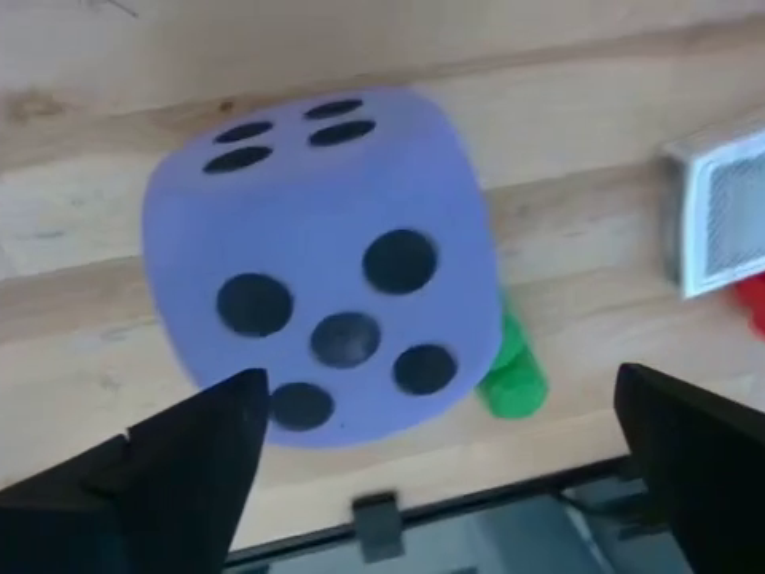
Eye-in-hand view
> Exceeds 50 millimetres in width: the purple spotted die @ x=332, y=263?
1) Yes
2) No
1
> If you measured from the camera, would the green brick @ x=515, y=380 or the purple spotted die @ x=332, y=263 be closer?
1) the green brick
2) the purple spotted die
2
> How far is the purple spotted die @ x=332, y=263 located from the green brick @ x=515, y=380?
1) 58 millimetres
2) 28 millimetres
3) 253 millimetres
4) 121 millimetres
4
